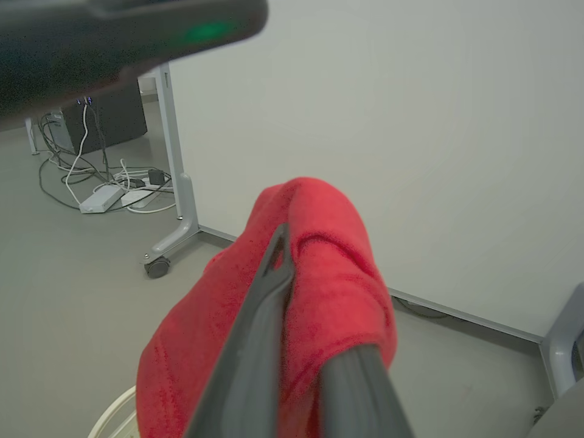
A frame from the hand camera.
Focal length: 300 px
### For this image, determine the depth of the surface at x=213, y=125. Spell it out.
Seventy-four centimetres.

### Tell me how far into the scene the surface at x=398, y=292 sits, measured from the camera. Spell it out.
Seventy centimetres.

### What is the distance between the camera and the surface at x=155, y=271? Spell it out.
Eighty-three centimetres.

